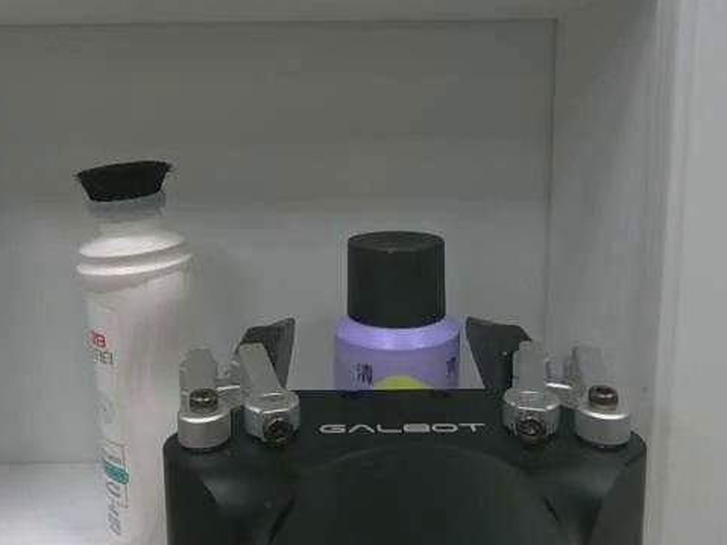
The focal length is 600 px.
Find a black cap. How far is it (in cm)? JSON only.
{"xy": [125, 181], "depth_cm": 21.3}
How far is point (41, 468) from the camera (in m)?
0.27
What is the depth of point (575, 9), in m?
0.24
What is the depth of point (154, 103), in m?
0.25
